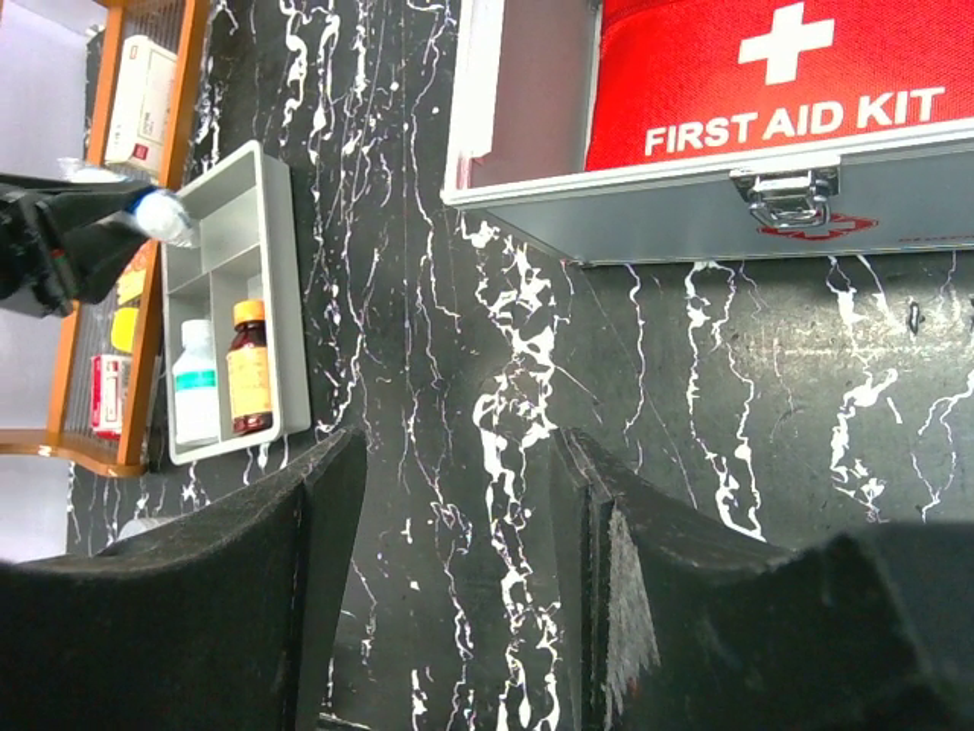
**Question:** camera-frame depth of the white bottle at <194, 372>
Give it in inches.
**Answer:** It's 18.5 inches away.

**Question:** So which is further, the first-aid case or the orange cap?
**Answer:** The orange cap is farther.

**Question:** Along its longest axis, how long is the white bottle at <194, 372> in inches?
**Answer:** 4.0 inches.

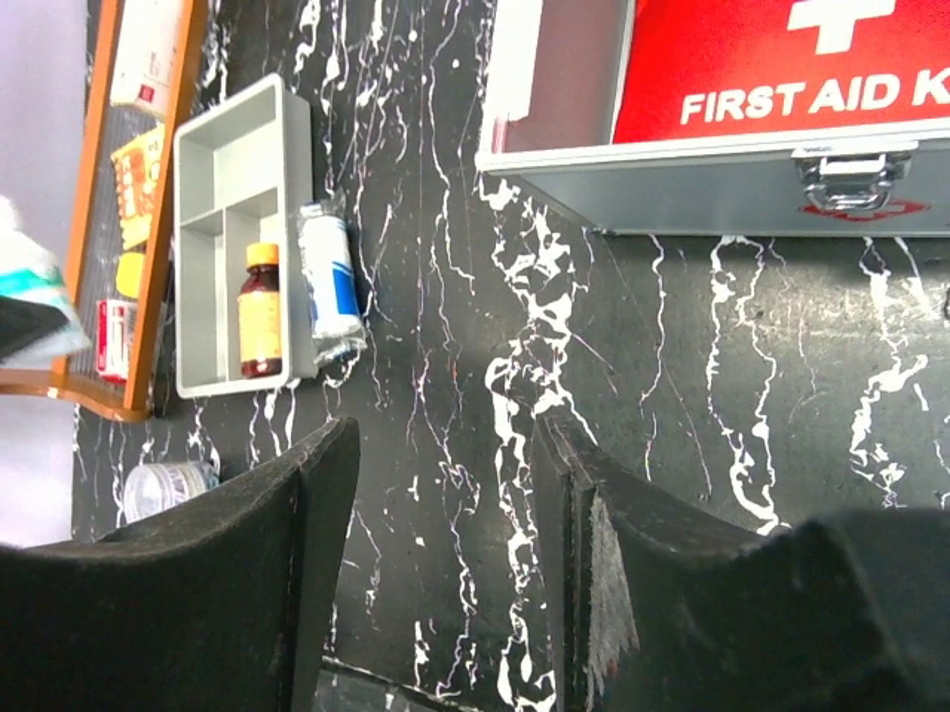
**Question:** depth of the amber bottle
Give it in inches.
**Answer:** It's 16.5 inches away.

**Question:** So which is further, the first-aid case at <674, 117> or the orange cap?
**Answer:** The orange cap is farther.

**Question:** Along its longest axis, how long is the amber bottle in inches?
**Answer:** 3.9 inches.

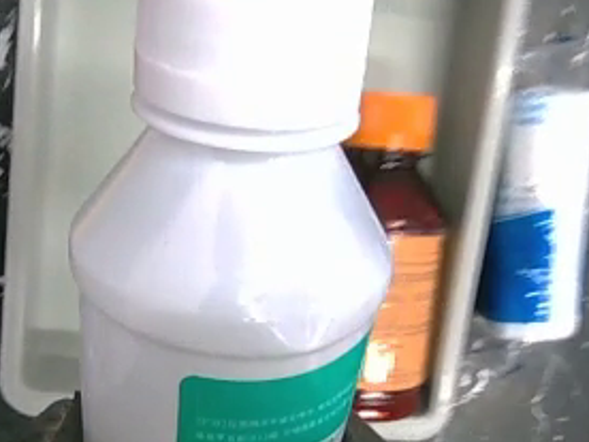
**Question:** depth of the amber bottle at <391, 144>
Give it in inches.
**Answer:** It's 9.7 inches away.

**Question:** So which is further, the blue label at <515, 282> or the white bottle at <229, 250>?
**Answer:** The blue label is farther.

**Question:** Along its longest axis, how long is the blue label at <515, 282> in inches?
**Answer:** 1.4 inches.

